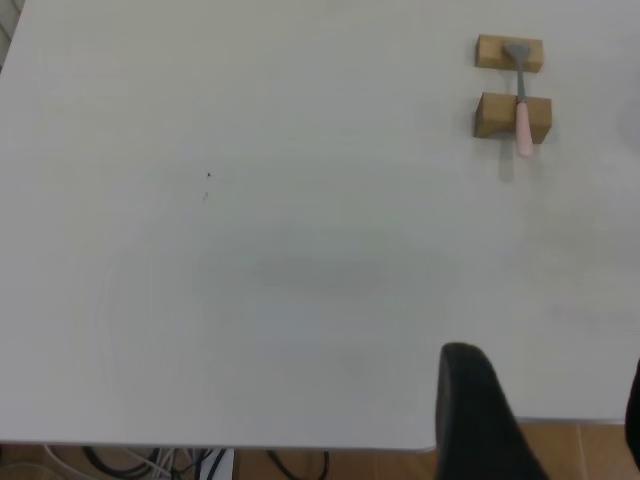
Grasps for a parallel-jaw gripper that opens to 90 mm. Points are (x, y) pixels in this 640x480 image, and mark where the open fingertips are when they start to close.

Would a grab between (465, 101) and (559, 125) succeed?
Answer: Yes

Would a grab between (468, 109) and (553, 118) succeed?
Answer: Yes

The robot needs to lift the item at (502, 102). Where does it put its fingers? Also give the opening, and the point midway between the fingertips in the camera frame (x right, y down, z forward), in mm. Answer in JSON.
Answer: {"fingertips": [[463, 121], [547, 153]], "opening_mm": 80, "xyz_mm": [162, -101, 561]}

